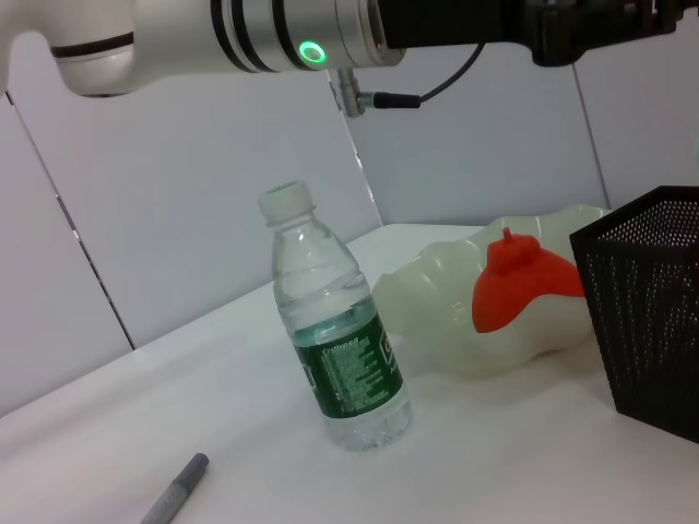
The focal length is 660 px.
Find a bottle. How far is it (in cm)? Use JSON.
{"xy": [326, 306], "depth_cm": 39.8}
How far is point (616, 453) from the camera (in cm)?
34.5
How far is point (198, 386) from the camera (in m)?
0.645
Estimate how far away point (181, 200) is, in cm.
86.4
